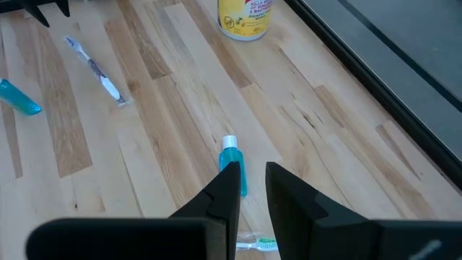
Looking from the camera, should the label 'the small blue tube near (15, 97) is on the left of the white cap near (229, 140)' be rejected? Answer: no
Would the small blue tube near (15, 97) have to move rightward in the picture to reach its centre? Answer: yes
